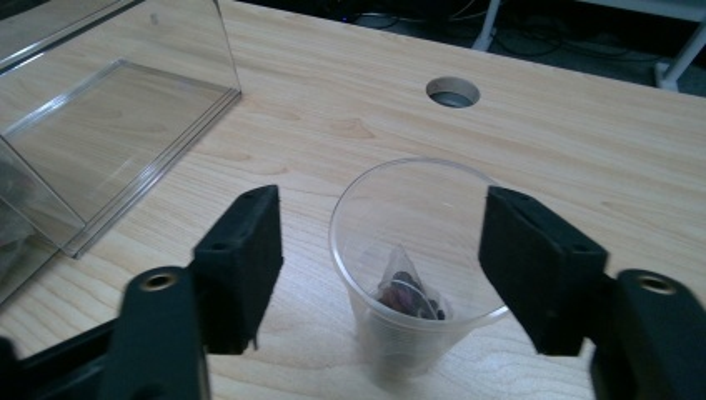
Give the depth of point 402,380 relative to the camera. 0.181 m
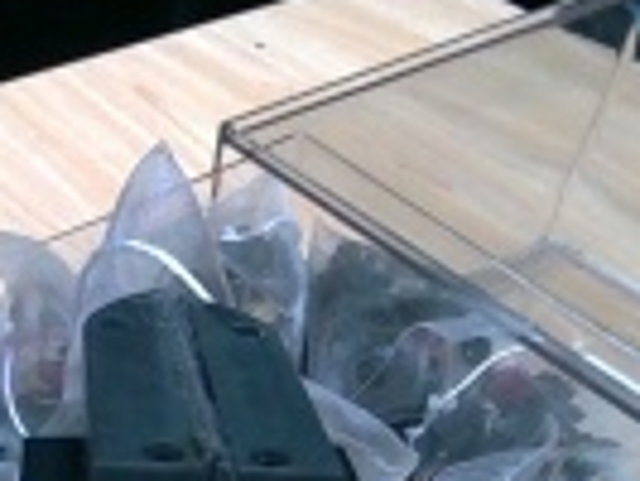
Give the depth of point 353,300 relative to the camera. 0.230 m
